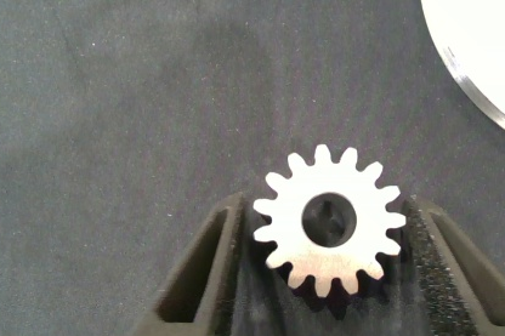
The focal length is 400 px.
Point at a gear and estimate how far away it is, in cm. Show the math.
Position in the image: (329, 181)
Edges: (329, 151), (329, 291)
Apparent size = 291 - 151 = 140 px
Actual size ~ 3.8 cm
Depth = focal length * actual size / apparent size = 400 * 3.8 / 140 = 10.9 cm
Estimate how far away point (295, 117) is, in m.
0.14
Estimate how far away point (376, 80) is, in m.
0.14
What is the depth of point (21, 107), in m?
0.13
